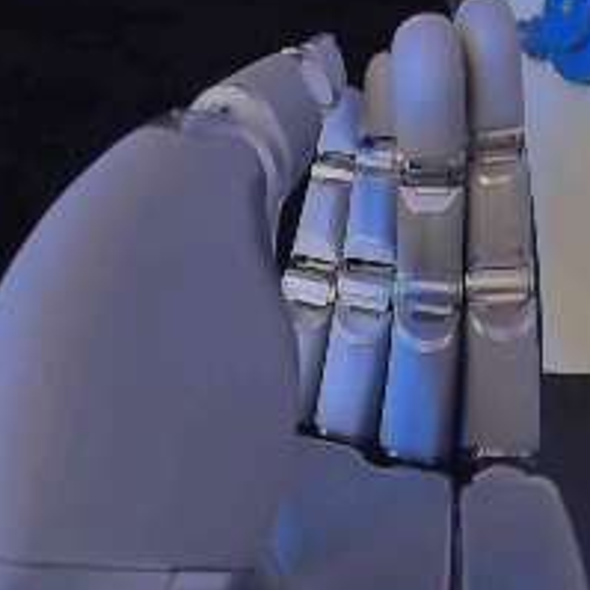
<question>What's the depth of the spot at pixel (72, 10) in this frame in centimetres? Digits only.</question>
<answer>62.2</answer>
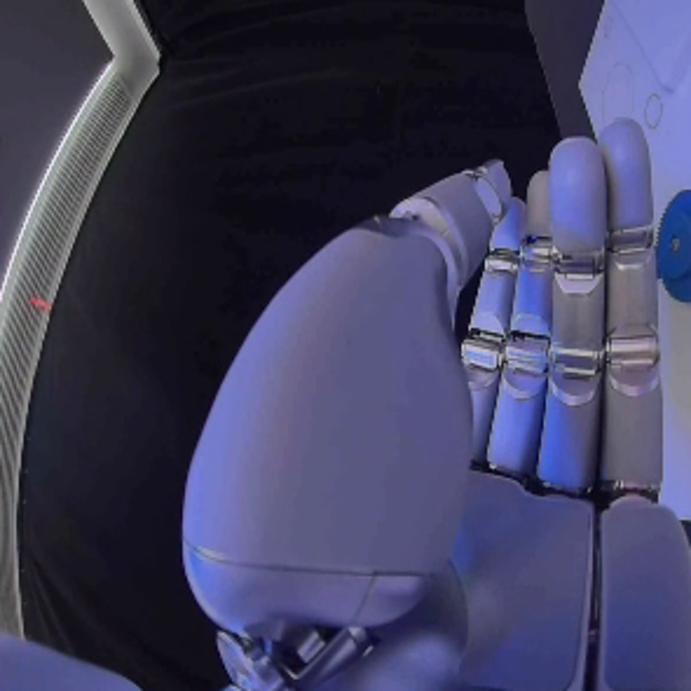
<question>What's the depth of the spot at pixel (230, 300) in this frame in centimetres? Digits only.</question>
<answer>83.2</answer>
